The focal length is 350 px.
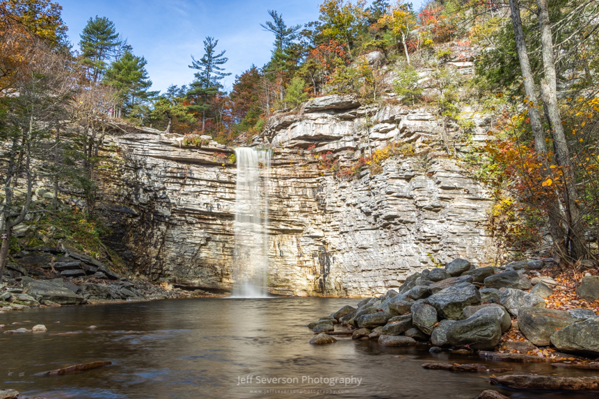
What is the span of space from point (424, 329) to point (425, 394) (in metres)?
3.17

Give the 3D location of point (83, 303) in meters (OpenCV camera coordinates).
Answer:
(-9.91, 4.77, 16.11)

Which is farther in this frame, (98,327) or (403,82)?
(403,82)

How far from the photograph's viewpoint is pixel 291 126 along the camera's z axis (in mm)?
27422

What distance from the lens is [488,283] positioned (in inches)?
325

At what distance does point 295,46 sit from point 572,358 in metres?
37.3

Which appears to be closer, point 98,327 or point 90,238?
point 98,327

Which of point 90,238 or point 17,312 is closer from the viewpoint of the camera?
point 17,312

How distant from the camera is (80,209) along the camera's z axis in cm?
2323

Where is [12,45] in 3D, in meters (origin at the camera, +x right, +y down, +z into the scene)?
(-10.92, -5.86, 13.36)

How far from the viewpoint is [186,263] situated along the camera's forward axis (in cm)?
2528

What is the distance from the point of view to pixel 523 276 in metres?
8.02

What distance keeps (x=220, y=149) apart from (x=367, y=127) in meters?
11.0

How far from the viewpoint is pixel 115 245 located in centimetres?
2417

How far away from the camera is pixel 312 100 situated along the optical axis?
27.0 m

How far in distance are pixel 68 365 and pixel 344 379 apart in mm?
4511

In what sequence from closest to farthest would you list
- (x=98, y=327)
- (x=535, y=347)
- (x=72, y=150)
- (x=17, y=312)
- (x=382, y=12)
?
(x=535, y=347) → (x=98, y=327) → (x=17, y=312) → (x=72, y=150) → (x=382, y=12)

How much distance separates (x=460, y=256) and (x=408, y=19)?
22.1m

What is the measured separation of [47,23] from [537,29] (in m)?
13.8

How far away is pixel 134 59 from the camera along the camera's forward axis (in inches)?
1373

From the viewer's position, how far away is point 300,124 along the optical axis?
88.3 feet

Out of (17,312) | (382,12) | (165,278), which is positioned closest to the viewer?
(17,312)

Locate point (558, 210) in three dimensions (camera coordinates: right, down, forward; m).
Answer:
(5.86, 0.24, 7.93)
